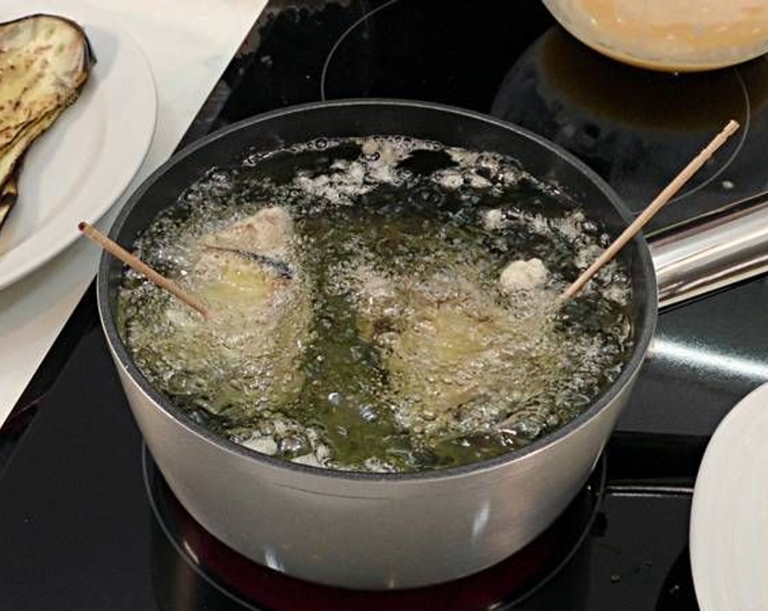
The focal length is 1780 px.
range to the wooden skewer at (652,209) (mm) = 658
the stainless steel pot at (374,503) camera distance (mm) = 603
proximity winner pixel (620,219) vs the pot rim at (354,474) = pot rim at (354,474)
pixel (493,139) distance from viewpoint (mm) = 738
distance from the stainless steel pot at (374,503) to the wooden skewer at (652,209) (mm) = 155
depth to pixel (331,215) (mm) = 748
